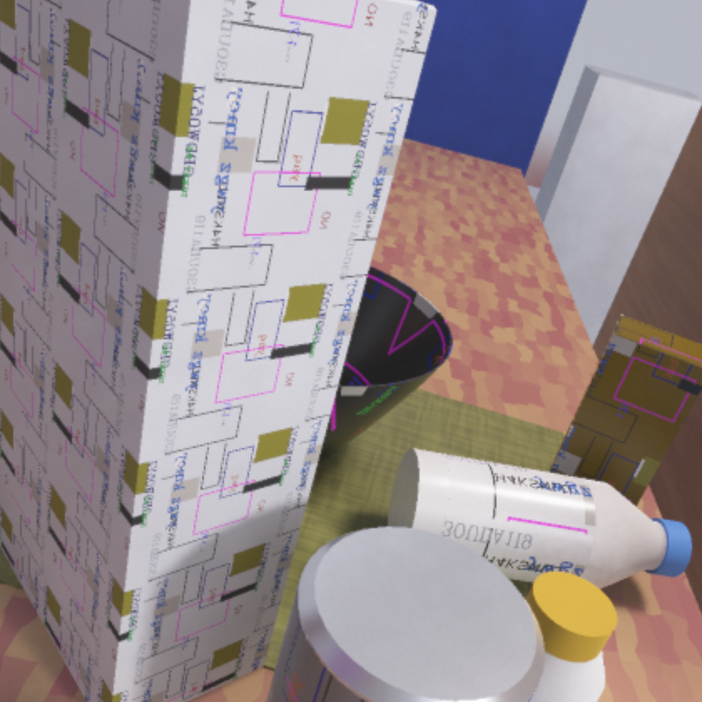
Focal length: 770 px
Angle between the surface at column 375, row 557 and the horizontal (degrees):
0
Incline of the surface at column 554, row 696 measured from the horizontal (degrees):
64
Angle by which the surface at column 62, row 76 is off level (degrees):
90
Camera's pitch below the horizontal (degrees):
26
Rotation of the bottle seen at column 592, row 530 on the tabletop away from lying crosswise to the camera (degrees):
2
